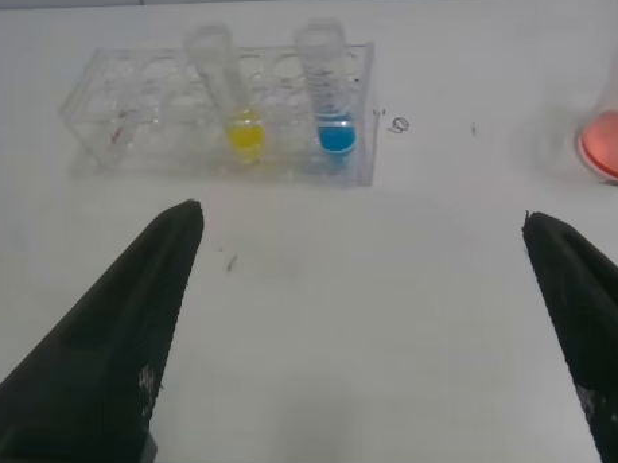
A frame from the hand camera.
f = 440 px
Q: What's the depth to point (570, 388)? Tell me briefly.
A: Depth: 0.26 m.
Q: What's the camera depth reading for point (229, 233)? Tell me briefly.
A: Close to 0.36 m.
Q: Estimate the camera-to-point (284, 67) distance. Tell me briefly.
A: The camera is 0.43 m from point (284, 67).
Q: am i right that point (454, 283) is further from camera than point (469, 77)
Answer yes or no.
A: no
